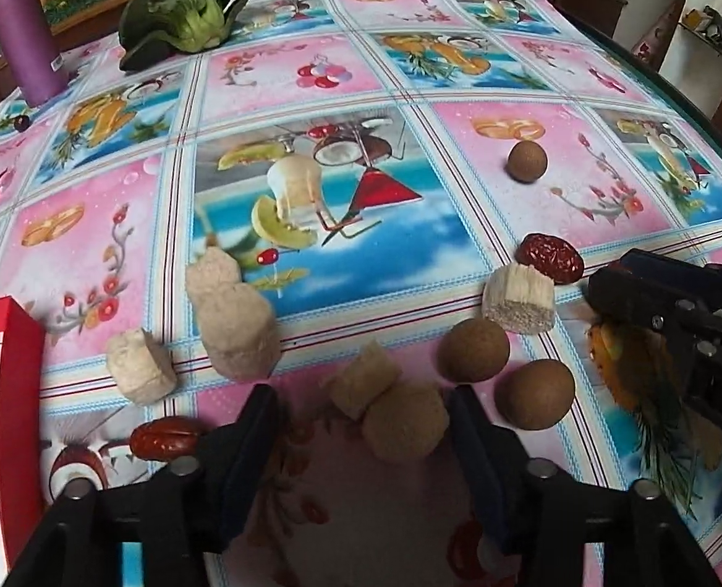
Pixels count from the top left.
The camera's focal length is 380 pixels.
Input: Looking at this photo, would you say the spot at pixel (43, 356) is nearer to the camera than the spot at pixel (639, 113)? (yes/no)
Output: yes
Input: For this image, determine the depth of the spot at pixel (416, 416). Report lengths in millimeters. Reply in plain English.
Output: That's 105 mm.
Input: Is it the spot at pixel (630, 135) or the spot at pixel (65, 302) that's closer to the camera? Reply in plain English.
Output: The spot at pixel (65, 302) is closest.
